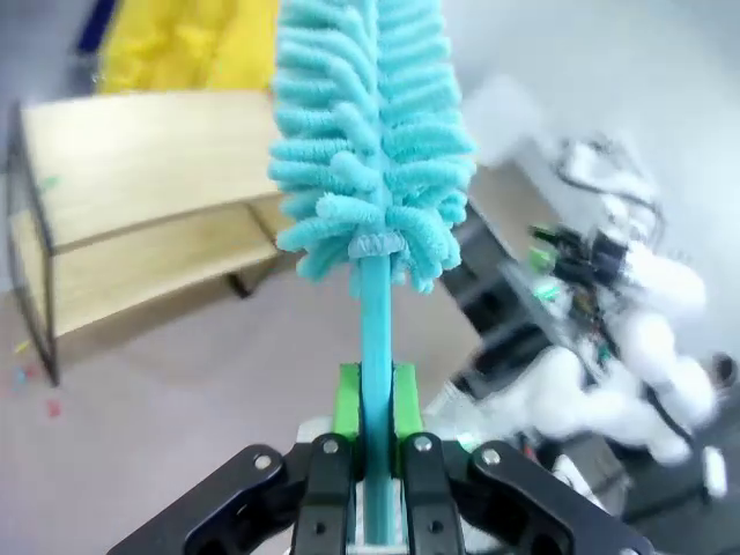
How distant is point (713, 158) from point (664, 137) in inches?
17.76

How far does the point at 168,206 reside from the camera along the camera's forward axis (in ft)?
1.272

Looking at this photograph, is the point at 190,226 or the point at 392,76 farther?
the point at 190,226

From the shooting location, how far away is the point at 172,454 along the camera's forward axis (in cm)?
55.9

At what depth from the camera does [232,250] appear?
2.108 ft

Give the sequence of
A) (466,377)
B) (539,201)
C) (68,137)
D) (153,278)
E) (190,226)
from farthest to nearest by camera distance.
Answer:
(539,201) → (466,377) → (190,226) → (153,278) → (68,137)

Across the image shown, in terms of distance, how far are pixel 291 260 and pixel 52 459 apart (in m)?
0.641

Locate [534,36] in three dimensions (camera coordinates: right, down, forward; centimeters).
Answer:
(130.4, -199.0, 279.4)

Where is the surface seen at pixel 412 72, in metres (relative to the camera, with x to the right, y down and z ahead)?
(0.012, -0.065, 0.117)

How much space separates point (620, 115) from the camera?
267.9 centimetres

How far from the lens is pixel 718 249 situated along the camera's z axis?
252.9cm

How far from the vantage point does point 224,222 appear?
0.662 meters

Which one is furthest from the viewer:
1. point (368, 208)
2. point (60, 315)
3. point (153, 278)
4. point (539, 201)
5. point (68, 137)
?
point (539, 201)

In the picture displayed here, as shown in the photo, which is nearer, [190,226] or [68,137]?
[68,137]

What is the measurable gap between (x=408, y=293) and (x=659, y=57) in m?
2.941

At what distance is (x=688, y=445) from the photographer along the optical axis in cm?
73.7

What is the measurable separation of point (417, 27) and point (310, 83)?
0.041 metres

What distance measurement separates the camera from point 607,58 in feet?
8.373

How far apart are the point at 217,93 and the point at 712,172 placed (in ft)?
11.259

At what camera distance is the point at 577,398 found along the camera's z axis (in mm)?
874

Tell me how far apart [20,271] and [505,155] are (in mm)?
2380

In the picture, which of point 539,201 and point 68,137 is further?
point 539,201

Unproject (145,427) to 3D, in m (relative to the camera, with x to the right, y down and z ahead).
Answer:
(-0.348, 0.218, 0.555)
